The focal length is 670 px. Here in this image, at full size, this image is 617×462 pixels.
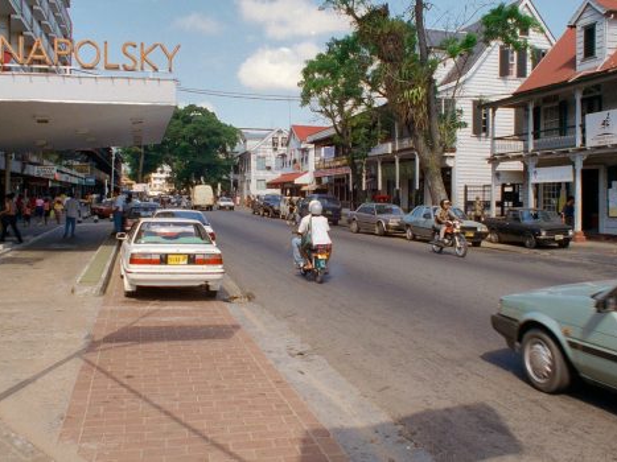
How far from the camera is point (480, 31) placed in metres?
32.6

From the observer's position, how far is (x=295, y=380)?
6646 millimetres

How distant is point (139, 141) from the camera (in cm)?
2702

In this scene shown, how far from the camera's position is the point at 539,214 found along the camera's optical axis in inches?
924

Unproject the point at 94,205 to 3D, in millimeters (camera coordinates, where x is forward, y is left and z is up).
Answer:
(44537, 14187, 1707)

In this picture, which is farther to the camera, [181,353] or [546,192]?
[546,192]

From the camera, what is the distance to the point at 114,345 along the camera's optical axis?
7875 millimetres

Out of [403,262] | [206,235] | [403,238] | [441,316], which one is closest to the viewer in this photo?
[441,316]

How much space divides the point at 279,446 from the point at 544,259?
1628cm

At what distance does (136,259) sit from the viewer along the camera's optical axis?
1079 centimetres

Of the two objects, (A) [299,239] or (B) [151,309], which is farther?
(A) [299,239]

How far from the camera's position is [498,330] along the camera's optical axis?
6632 mm

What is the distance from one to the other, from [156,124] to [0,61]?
544 cm

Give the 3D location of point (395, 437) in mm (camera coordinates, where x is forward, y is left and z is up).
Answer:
(5136, -669, -1586)

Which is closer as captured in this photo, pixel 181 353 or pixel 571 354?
pixel 571 354

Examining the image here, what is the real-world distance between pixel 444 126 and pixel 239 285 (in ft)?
75.9

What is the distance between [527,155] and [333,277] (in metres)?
15.9

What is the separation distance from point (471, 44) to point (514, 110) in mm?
9709

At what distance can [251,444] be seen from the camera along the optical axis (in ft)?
16.0

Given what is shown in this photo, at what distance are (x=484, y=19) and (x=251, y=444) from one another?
84.4 feet

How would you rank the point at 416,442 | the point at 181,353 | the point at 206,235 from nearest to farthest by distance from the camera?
the point at 416,442
the point at 181,353
the point at 206,235

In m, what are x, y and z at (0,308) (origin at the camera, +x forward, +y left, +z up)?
(10.23, 4.68, -1.18)

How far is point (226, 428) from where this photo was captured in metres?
5.18
